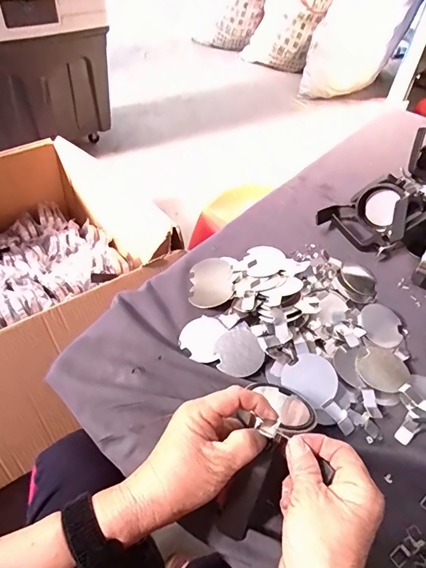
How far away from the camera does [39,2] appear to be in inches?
48.03

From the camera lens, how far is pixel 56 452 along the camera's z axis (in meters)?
0.435

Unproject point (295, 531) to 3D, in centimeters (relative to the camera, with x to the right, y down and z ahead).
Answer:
(5.5, 16.5, 26.0)

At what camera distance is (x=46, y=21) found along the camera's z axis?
126.0 cm

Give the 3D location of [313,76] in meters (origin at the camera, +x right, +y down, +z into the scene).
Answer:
(0.548, -1.129, 2.132)

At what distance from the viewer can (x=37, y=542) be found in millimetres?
262

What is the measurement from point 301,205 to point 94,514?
1.707 feet

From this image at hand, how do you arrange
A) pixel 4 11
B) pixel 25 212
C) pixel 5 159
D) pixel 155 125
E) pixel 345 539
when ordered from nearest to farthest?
1. pixel 345 539
2. pixel 5 159
3. pixel 25 212
4. pixel 4 11
5. pixel 155 125

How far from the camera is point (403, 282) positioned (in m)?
0.532

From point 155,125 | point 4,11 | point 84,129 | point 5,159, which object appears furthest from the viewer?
point 155,125

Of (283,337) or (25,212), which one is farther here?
(25,212)

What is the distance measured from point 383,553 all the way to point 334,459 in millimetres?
99

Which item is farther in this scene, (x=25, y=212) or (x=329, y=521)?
(x=25, y=212)

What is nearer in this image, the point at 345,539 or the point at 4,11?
the point at 345,539

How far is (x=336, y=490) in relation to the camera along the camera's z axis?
27.7 cm

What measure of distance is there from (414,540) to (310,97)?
227.2 centimetres

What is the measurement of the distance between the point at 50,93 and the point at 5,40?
0.775 feet

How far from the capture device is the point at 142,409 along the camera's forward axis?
379mm

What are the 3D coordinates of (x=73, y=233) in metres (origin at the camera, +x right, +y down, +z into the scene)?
(-0.349, -0.128, 0.980)

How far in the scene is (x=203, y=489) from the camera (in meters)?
0.280

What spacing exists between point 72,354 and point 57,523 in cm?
17.9

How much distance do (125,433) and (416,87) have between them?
2640mm

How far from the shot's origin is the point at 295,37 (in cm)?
224.7
